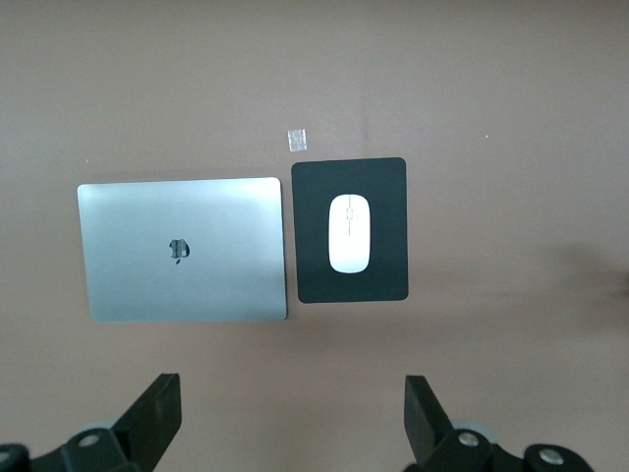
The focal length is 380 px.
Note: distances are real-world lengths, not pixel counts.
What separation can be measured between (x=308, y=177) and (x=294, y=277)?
0.149 m

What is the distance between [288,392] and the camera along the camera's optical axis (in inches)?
23.28

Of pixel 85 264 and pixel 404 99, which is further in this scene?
pixel 85 264

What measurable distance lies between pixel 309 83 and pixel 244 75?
9.2 centimetres

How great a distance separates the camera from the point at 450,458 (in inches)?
3.80

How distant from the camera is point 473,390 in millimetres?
576

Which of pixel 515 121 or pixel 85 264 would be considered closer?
pixel 515 121

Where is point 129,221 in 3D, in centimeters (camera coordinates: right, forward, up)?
(-27.9, 56.2, 2.7)

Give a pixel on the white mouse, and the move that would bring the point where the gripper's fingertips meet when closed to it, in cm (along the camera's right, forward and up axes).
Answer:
(348, 233), offset (5.5, 39.0, 7.2)

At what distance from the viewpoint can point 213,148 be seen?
1.802 feet

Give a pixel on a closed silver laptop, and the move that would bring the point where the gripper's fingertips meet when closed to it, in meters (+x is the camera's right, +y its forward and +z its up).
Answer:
(182, 250), offset (-0.190, 0.398, 0.048)

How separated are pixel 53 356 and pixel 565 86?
86.2cm

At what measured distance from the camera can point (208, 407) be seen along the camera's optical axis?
1.974ft

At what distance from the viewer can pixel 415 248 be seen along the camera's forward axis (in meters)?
0.553

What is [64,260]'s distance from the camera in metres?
0.582

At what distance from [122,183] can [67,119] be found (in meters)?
0.122

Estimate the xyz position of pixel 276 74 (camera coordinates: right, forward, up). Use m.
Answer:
(-0.057, 0.532, 0.233)

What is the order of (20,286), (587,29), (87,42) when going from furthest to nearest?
(20,286), (87,42), (587,29)

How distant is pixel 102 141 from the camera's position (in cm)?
55.6
